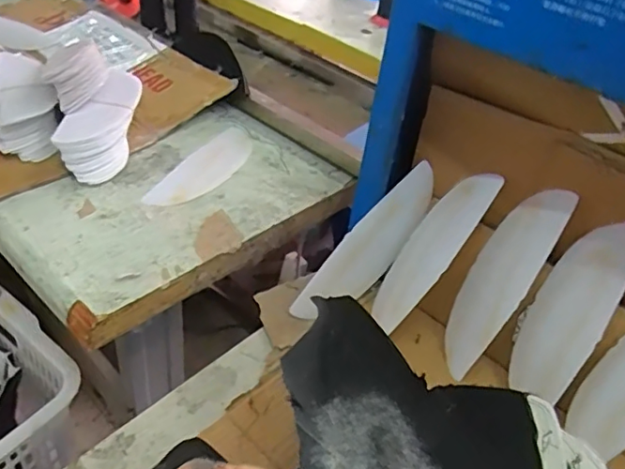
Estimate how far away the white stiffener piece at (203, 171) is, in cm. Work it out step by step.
Edges: (148, 205), (248, 134)
Actual size ≈ 16.5 cm
Size in the image = √((248 - 148)² + (205 - 134)²) = 123 px
Focal length ≈ 560 px
Distance = focal length · actual size / size in the image = 560 · 16.5 / 123 = 75.1 cm
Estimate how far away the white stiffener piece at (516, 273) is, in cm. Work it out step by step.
Edges: (559, 189), (450, 375)
Actual size ≈ 22.6 cm
Size in the image = √((559 - 450)² + (375 - 189)²) = 216 px
Distance = focal length · actual size / size in the image = 560 · 22.6 / 216 = 58.6 cm
